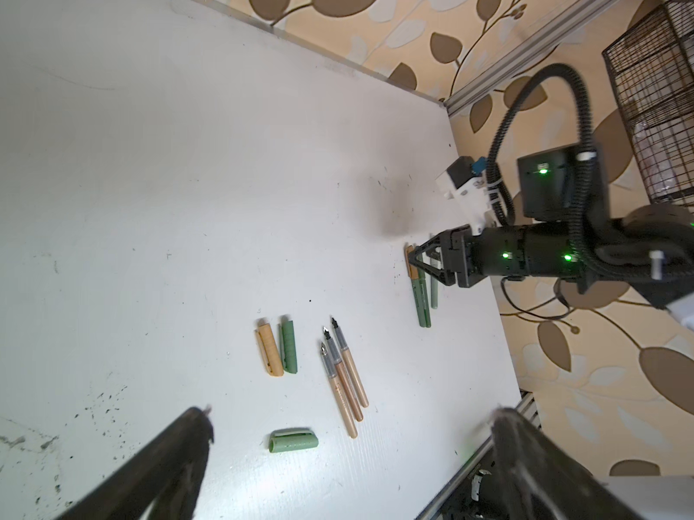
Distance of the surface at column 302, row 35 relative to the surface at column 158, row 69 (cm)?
Approximately 26.7 centimeters.
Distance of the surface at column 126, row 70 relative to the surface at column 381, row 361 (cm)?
Approximately 45.7 centimeters.
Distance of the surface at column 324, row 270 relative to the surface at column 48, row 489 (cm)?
Approximately 30.6 centimeters.
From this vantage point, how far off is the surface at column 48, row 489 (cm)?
Roughly 21.9 centimeters.
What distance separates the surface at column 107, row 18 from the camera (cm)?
It's roughly 31.2 centimeters from the lens.
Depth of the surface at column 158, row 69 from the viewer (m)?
Looks like 0.333 meters.
